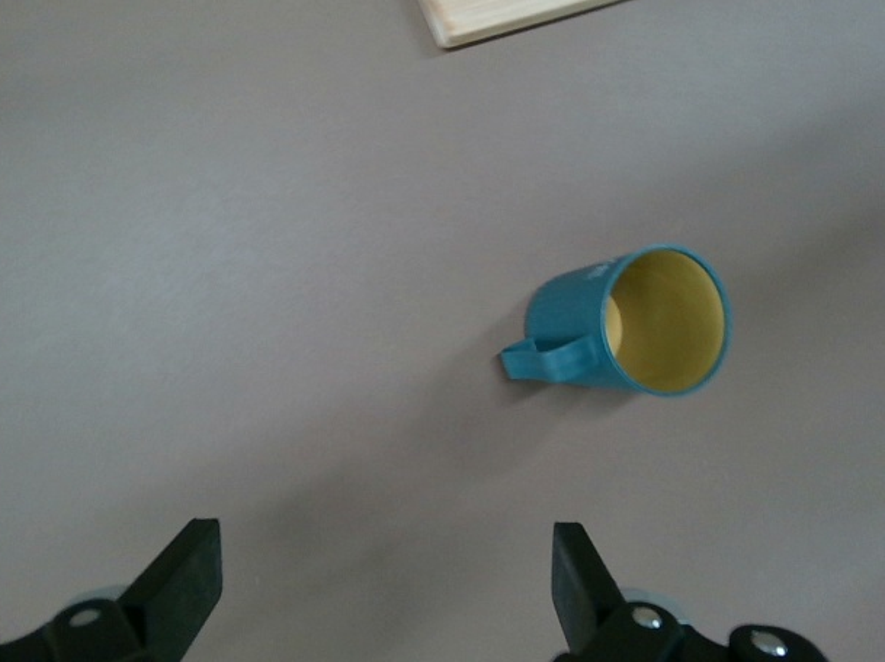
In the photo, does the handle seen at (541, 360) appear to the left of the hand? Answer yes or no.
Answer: No
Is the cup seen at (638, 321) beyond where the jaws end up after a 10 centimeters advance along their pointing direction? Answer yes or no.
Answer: Yes
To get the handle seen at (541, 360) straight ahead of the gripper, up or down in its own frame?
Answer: up
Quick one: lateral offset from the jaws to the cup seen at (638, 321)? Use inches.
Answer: 5.6 to the right
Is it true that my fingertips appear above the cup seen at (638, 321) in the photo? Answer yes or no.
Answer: No
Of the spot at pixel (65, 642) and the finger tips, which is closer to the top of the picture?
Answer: The finger tips
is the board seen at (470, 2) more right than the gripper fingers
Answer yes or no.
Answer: Yes
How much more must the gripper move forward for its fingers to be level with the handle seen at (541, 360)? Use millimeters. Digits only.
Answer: 141
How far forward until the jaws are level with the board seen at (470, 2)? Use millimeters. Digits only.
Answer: 221
